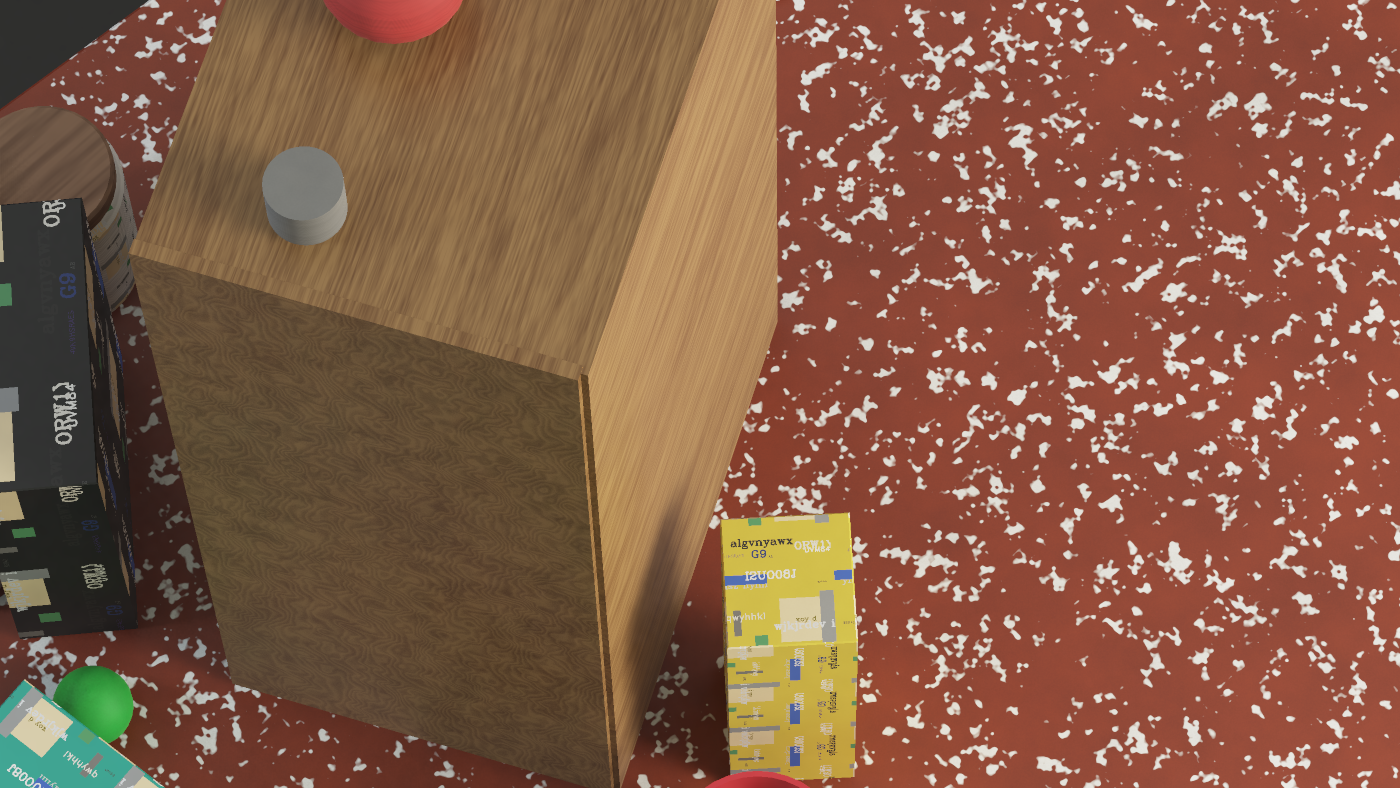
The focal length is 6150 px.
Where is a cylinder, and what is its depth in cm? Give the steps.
Position in the image: (304, 195)
Edge pixels: (296, 147), (313, 244)
Size in pixels = sqrt((313 - 296)^2 + (244 - 147)^2) = 98 px
Actual size: about 4.4 cm
Depth = focal length * actual size / size in pixels = 6150 * 4.4 / 98 = 276.1 cm
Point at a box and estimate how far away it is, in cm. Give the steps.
Position in the image: (790, 644)
Edge pixels: (724, 650), (857, 644)
Size in pixels = sqrt((857 - 724)^2 + (650 - 644)^2) = 133 px
Actual size: about 6.6 cm
Depth = focal length * actual size / size in pixels = 6150 * 6.6 / 133 = 305.2 cm
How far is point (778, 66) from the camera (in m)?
3.42
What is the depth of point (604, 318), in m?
2.75
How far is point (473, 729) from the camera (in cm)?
322.7
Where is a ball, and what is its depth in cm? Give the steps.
Position in the image: (97, 700)
Edge pixels: (67, 674), (129, 721)
Size in pixels = sqrt((129 - 67)^2 + (721 - 674)^2) = 78 px
Actual size: about 4.1 cm
Depth = focal length * actual size / size in pixels = 6150 * 4.1 / 78 = 323.3 cm
